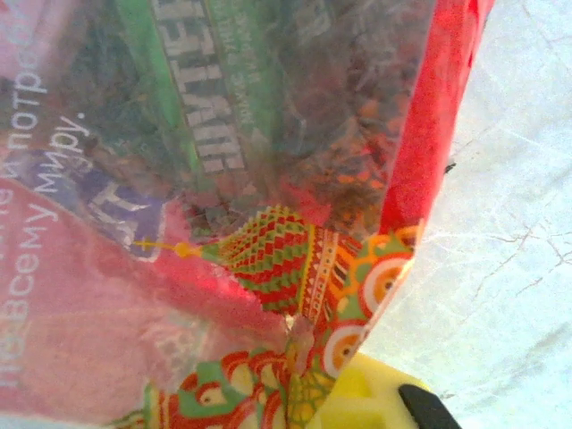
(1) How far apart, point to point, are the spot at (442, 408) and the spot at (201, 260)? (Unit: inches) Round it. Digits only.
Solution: 3
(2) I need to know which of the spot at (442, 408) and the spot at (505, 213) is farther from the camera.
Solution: spot at (505, 213)
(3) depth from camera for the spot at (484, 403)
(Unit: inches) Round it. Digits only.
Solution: 5
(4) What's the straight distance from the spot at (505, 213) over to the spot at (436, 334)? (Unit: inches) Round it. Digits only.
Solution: 2
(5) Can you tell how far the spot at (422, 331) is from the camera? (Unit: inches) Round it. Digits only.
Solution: 5
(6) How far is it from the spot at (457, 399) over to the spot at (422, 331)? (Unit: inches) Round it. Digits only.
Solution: 1
